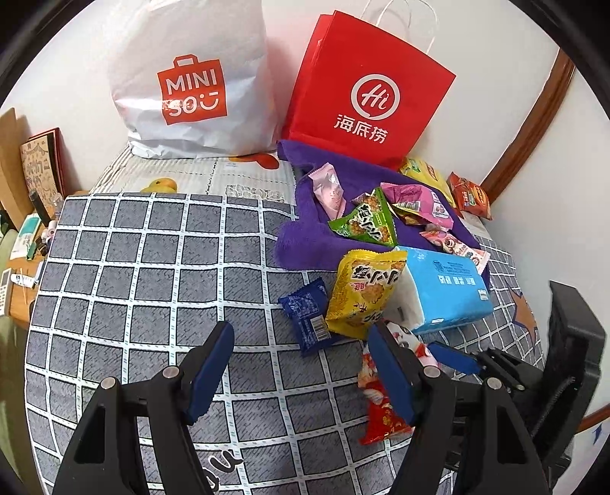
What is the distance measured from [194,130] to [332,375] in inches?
13.54

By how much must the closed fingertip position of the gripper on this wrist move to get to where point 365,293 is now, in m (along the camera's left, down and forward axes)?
(-0.052, -0.012, 0.053)

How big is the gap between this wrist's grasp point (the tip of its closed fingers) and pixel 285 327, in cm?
7.7

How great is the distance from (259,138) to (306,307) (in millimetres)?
279

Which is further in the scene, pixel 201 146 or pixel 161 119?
pixel 201 146

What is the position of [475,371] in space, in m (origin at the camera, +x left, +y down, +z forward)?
(-0.155, 0.096, 0.150)

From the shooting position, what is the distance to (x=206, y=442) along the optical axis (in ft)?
0.41

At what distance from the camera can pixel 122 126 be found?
1.077 ft

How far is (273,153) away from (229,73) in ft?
0.58

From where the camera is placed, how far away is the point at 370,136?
354mm

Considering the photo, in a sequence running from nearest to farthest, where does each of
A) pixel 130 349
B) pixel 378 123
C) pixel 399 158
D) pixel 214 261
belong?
pixel 130 349
pixel 214 261
pixel 378 123
pixel 399 158

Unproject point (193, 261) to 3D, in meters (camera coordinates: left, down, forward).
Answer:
(0.104, -0.003, 0.209)

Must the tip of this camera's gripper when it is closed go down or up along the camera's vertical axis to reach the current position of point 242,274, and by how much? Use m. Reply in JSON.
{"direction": "up", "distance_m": 0.026}

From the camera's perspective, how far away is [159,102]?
21.5 cm

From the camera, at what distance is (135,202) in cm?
20.7

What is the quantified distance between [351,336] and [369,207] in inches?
5.58

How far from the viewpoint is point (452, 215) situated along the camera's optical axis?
15.88 inches

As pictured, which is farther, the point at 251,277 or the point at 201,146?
the point at 201,146

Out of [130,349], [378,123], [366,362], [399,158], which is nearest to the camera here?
[130,349]

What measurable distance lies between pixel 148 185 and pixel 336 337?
0.29 meters

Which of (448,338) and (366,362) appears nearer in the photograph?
(366,362)

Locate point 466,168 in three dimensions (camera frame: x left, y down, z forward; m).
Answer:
(-0.514, -0.299, 0.552)

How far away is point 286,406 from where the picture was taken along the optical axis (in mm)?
161

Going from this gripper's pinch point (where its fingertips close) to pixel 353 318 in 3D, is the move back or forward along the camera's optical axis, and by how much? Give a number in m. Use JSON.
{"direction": "forward", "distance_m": 0.053}

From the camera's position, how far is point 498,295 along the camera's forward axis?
337 millimetres

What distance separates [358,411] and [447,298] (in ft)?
0.46

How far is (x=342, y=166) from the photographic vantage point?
369mm
